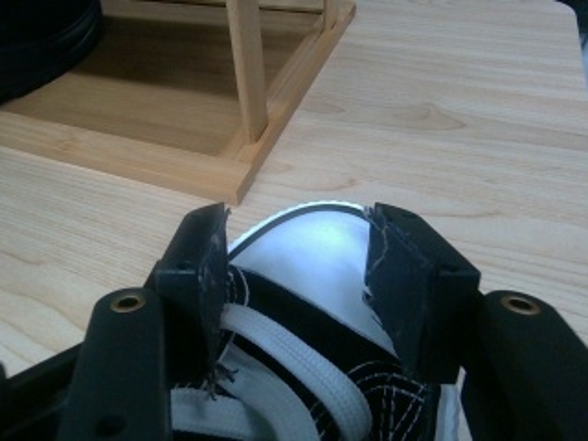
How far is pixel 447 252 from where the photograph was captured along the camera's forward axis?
0.078 meters

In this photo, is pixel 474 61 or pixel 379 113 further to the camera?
pixel 474 61

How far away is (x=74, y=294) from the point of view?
0.530ft

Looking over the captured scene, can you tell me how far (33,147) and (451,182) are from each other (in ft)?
0.755

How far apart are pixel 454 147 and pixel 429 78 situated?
70mm

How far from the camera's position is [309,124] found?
0.235m

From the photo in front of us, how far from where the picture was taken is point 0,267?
0.171 metres

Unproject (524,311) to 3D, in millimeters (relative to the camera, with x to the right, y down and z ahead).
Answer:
(37, 15, 69)

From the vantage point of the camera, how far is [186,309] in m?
0.071

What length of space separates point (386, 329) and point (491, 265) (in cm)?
10.1

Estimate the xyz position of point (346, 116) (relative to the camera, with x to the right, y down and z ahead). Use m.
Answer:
(0.030, -0.061, 0.238)

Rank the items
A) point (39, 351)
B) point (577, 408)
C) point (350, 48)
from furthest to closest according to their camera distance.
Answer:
point (350, 48), point (39, 351), point (577, 408)

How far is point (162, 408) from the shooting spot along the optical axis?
0.046 metres

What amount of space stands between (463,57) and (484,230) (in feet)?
0.500

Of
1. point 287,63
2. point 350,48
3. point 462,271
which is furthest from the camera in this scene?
point 350,48

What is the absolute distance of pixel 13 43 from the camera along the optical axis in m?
0.252

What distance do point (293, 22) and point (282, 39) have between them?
28 millimetres

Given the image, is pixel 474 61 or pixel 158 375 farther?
pixel 474 61

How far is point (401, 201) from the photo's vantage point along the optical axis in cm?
19.4

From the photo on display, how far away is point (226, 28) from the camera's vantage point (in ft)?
1.028

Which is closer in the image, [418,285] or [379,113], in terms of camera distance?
[418,285]

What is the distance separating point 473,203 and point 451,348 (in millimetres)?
131

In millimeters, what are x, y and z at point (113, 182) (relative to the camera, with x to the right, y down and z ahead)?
(-97, -20, 206)
